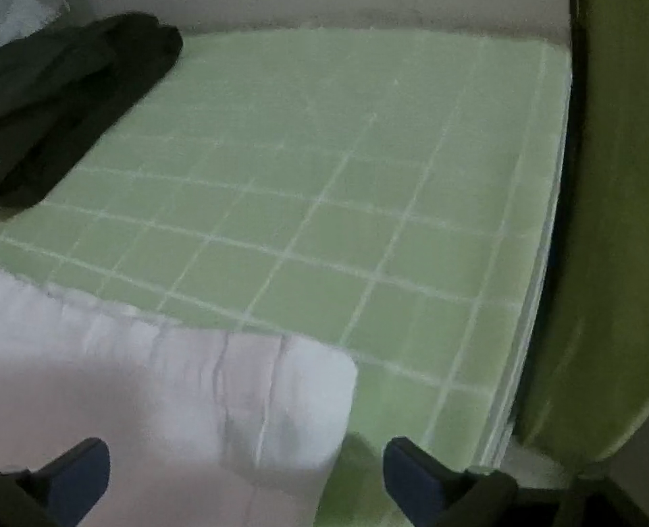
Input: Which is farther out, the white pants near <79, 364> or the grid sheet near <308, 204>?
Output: The grid sheet is more distant.
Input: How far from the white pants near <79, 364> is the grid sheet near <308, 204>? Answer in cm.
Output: The distance is about 13.7 cm.
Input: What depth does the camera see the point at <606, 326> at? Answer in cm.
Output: I'd estimate 47.6 cm.
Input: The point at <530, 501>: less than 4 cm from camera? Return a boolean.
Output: false
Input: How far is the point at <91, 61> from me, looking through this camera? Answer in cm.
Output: The point at <91, 61> sits about 36.7 cm away.
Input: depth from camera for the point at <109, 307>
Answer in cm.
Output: 23.5 cm.
